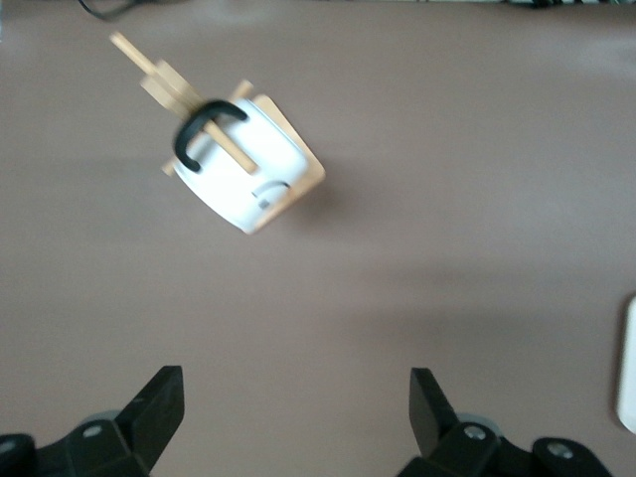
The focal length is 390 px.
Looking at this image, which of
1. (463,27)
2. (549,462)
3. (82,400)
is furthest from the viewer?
(82,400)

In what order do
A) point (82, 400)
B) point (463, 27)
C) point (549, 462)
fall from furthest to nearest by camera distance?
point (82, 400)
point (463, 27)
point (549, 462)

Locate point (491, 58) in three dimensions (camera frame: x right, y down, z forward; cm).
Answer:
(26.4, -28.7, 59.3)

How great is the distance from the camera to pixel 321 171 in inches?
23.66

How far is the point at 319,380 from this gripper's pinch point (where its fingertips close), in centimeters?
47.9

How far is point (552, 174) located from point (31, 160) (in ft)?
2.741

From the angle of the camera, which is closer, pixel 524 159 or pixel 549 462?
pixel 549 462

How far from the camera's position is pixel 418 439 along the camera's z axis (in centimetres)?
13.8

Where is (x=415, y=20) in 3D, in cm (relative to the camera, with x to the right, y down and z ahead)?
(14.8, -34.7, 59.6)

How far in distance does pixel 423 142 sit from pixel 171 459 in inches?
25.81

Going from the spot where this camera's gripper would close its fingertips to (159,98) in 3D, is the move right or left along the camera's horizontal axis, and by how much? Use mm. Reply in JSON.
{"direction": "left", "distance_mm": 106}

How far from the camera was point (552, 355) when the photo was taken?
601 millimetres

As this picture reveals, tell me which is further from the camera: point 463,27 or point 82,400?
point 82,400

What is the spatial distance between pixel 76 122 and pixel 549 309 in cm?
81.5

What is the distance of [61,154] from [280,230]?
0.382 m

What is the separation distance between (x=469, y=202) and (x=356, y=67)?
0.277m

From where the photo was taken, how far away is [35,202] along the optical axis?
0.627m

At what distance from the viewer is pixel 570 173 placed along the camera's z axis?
594 millimetres

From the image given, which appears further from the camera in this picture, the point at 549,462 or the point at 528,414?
the point at 528,414

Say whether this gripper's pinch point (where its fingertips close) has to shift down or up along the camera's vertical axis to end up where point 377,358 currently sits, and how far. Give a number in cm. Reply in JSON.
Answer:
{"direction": "down", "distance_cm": 12.1}

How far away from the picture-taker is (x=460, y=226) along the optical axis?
1.977 ft

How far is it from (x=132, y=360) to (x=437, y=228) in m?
0.537

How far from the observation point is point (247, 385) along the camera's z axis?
621mm

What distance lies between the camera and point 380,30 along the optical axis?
1.965ft

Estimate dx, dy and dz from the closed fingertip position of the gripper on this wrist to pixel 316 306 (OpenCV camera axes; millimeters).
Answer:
(3, 39, 450)

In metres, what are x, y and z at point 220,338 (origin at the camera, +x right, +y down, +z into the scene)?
(-0.163, 0.154, 0.621)

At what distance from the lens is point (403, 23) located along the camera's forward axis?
59.7 centimetres
